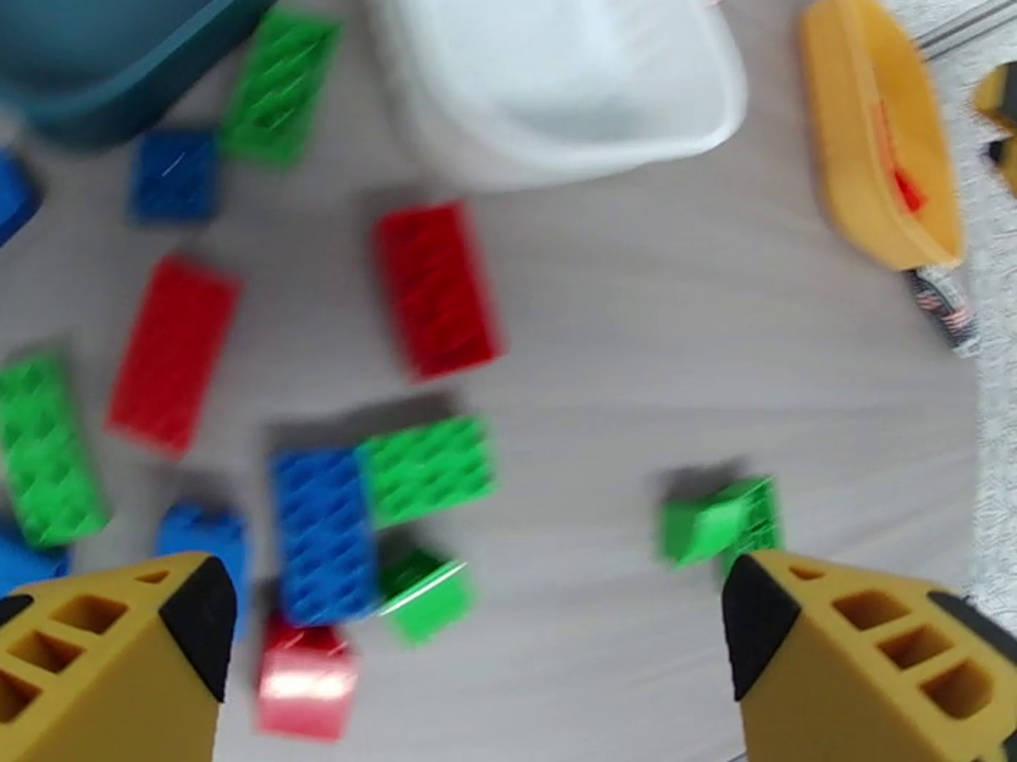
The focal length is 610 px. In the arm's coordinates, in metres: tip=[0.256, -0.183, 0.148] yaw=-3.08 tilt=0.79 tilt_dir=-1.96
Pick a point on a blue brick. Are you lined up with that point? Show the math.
Blue brick: at (326, 545)
Going straight down, the gripper lands at: (321, 520)
Error right in the image: about 0.001 m
Error up in the image: about -0.009 m
Image right, in the arm's axes = (cos(yaw), sin(yaw)) = (cos(-3.08), sin(-3.08)) = (-0.998, -0.062)
Image up, in the arm's axes = (-sin(yaw), cos(yaw)) = (0.062, -0.998)
Move = error right * image right + error up * image up = 0.001 * (-0.998, -0.062) + (-0.009) * (0.062, -0.998) = (-0.002, 0.009) m
Goal = tip + move = (0.256, -0.183) + (-0.002, 0.009) = (0.254, -0.174) m
Distance to move = sqrt((-0.002)^2 + 0.009^2) = 0.009 m
Lined up (within 0.02 m)? 0.009 < 0.02, so yes
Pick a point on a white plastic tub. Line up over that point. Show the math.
White plastic tub: at (555, 45)
Going straight down, the gripper lands at: (321, 520)
Error right in the image: about 0.114 m
Error up in the image: about 0.232 m
Image right, in the arm's axes = (cos(yaw), sin(yaw)) = (cos(-3.08), sin(-3.08)) = (-0.998, -0.062)
Image up, in the arm's axes = (-sin(yaw), cos(yaw)) = (0.062, -0.998)
Move = error right * image right + error up * image up = 0.114 * (-0.998, -0.062) + 0.232 * (0.062, -0.998) = (-0.099, -0.239) m
Goal = tip + move = (0.256, -0.183) + (-0.099, -0.239) = (0.157, -0.422) m
Distance to move = sqrt((-0.099)^2 + (-0.239)^2) = 0.259 m
Lined up already (within 0.02 m)? 0.259 >= 0.02, so no
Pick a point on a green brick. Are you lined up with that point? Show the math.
Green brick: at (58, 501)
Going straight down, the gripper lands at: (321, 520)
Error right in the image: about -0.096 m
Error up in the image: about 0.000 m
Image right, in the arm's axes = (cos(yaw), sin(yaw)) = (cos(-3.08), sin(-3.08)) = (-0.998, -0.062)
Image up, in the arm's axes = (-sin(yaw), cos(yaw)) = (0.062, -0.998)
Move = error right * image right + error up * image up = -0.096 * (-0.998, -0.062) + 0.000 * (0.062, -0.998) = (0.096, 0.006) m
Goal = tip + move = (0.256, -0.183) + (0.096, 0.006) = (0.352, -0.177) m
Distance to move = sqrt(0.096^2 + 0.006^2) = 0.096 m
Lined up (within 0.02 m)? 0.096 >= 0.02, so no
